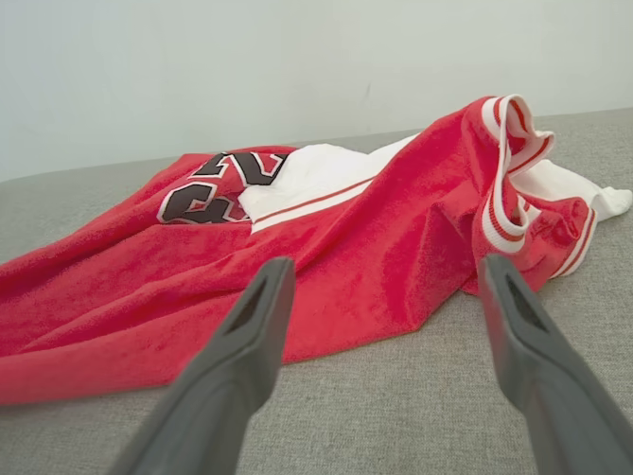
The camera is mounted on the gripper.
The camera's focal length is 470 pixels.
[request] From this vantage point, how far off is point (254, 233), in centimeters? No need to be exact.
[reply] approx. 31 centimeters
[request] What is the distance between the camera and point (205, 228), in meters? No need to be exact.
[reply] approx. 0.33 meters
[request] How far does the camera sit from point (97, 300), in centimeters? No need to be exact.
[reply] approx. 31 centimeters
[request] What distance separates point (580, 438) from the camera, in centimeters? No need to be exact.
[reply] approx. 6 centimeters
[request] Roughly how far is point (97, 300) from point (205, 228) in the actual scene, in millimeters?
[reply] approx. 77 millimeters
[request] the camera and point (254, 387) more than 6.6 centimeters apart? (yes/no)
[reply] yes
